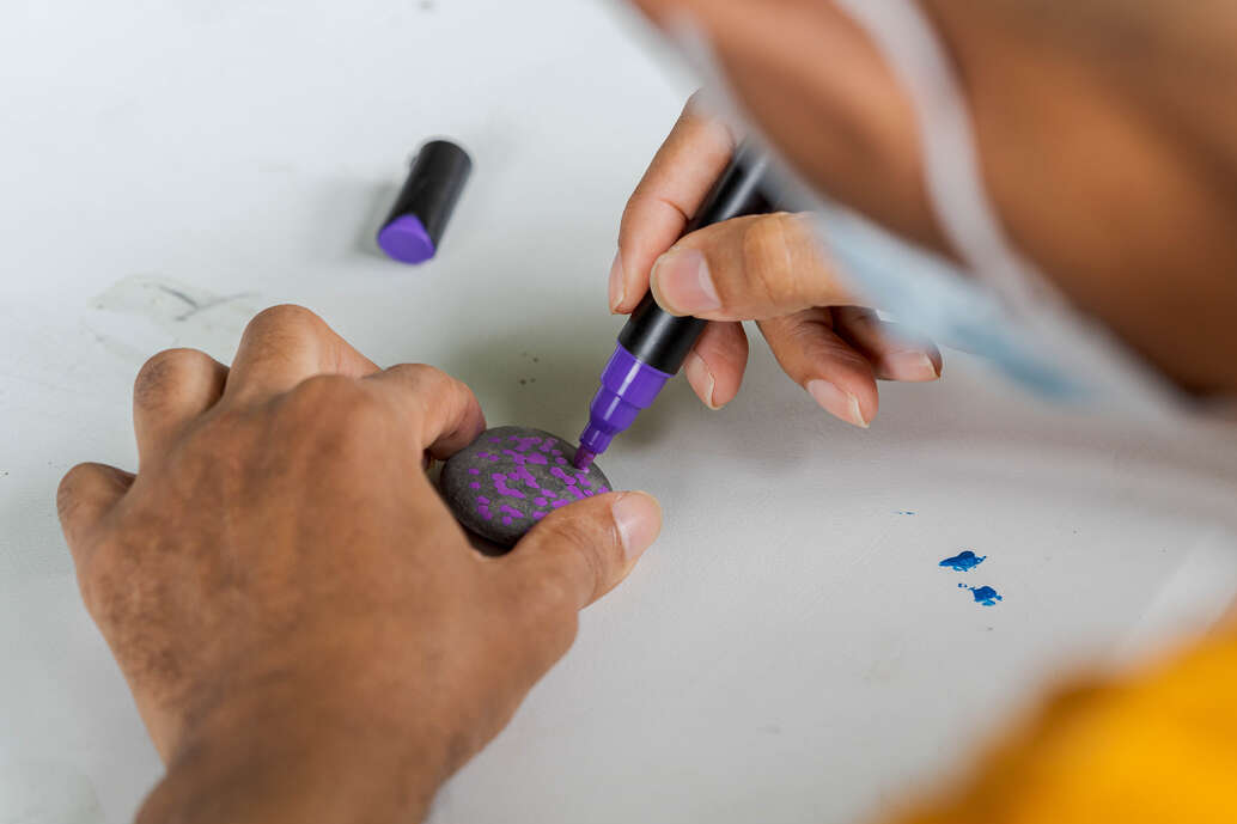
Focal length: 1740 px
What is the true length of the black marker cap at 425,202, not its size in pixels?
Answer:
1.4 inches.
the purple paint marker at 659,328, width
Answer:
0.7 inches.
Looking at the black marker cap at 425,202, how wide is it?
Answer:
0.6 inches.
